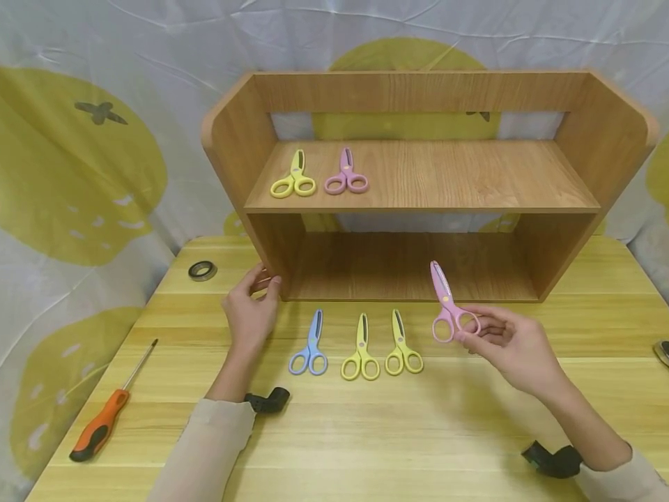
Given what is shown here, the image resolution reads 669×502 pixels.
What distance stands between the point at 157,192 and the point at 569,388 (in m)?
0.765

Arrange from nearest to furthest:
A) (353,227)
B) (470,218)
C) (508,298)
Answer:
(508,298) → (470,218) → (353,227)

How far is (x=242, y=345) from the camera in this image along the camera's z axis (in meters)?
0.498

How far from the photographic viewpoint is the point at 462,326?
0.407m

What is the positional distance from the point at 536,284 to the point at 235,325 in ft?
1.801

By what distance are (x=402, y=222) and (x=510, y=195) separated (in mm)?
317

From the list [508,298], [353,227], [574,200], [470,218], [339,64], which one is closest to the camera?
[574,200]

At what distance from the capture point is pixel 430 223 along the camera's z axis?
2.343 ft

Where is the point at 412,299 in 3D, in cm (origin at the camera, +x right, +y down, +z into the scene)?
(15.0, 10.4, 62.3)

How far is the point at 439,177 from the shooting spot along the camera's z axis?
469 millimetres

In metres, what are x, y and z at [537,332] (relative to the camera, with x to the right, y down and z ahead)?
(0.232, 0.104, 0.347)

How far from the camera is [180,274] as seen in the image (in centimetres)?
75.6

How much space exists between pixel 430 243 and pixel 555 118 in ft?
1.132

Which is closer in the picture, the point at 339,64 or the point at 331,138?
the point at 339,64

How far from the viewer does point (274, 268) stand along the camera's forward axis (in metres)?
0.591

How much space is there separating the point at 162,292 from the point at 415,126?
1.970 feet

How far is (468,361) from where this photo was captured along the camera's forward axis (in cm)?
52.4

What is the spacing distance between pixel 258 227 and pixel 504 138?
0.448 metres

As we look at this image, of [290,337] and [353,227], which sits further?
[353,227]

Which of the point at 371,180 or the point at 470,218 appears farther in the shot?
the point at 470,218

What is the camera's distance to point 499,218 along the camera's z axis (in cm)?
66.4

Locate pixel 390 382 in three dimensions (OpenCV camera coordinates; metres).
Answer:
(0.091, 0.235, 0.523)

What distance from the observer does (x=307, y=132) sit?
60.3 cm
